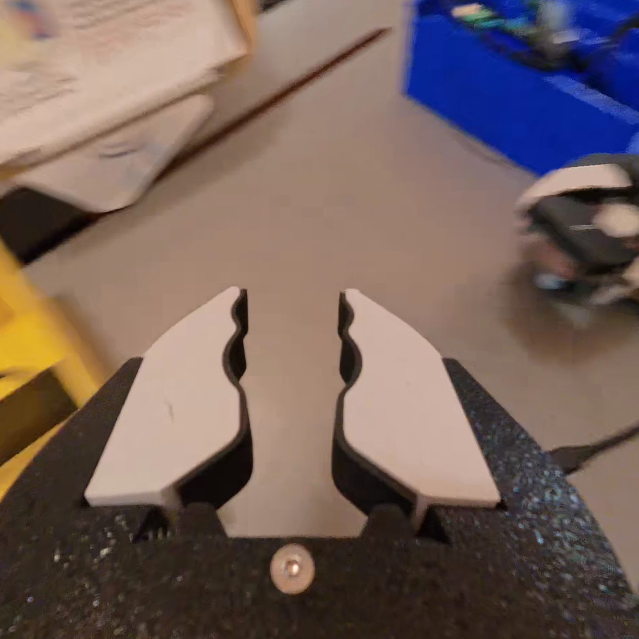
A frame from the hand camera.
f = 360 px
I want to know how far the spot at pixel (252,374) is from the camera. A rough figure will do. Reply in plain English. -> Judging by eye, the spot at pixel (252,374) is 33 centimeters from the camera.
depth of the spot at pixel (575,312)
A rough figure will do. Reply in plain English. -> The depth of the spot at pixel (575,312) is 38 centimeters.
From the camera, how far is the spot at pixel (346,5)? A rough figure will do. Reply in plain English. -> From the lens, the spot at pixel (346,5) is about 60 centimeters away.
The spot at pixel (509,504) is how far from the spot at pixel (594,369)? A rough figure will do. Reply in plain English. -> The direct distance between the spot at pixel (594,369) and the spot at pixel (509,504) works out to 36 centimeters.
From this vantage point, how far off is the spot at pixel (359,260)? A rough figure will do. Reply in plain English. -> The distance from the camera to the spot at pixel (359,260) is 39 centimeters.
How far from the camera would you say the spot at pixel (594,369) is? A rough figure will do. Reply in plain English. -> Judging by eye, the spot at pixel (594,369) is 35 centimeters from the camera.
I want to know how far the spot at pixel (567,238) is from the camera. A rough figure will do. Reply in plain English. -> The camera is separated from the spot at pixel (567,238) by 23 centimeters.
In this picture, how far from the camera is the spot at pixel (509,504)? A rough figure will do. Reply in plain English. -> The estimated depth of the spot at pixel (509,504) from the camera is 6 centimeters.
